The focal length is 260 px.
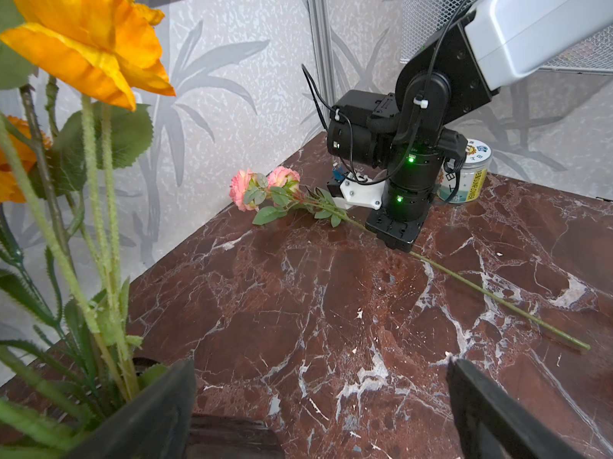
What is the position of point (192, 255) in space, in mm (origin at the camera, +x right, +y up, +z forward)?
(-227, -49, 533)

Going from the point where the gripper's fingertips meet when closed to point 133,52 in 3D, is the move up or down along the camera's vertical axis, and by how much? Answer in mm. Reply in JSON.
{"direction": "up", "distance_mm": 129}

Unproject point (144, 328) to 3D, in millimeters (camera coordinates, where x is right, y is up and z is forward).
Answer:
(-266, -153, 442)

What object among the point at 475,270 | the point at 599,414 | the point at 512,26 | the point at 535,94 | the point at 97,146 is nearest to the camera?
the point at 97,146

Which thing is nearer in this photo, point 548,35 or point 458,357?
point 548,35

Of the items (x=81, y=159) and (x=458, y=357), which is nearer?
(x=81, y=159)

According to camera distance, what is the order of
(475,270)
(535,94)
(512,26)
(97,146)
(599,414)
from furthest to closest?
(535,94), (475,270), (599,414), (512,26), (97,146)

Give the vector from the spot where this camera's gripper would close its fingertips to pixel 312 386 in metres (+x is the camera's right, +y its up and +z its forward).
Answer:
(0.002, -0.139, 0.236)

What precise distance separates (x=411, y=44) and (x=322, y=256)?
1.290ft

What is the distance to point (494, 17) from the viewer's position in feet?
0.55

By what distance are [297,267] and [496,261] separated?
32.4 cm

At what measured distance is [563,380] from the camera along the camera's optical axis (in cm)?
27.8

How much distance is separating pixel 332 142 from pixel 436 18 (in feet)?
1.06

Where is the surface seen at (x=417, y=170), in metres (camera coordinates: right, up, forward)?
(0.117, 0.058, 0.264)

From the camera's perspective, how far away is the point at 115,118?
156mm

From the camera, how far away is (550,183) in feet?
1.71

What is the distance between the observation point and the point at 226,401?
13.44 inches

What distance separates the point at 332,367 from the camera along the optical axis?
34.0cm

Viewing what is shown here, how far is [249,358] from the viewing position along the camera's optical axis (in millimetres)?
372

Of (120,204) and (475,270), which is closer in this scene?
(475,270)

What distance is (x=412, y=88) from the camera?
0.696ft

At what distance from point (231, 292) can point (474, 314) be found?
0.38 meters

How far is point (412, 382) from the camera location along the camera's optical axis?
0.31m

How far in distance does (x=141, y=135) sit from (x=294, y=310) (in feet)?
1.01

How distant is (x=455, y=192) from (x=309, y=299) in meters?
0.26

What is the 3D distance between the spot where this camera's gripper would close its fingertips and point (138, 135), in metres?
0.17

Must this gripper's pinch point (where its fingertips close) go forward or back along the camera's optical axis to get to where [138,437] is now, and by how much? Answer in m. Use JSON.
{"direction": "back", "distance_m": 0.024}
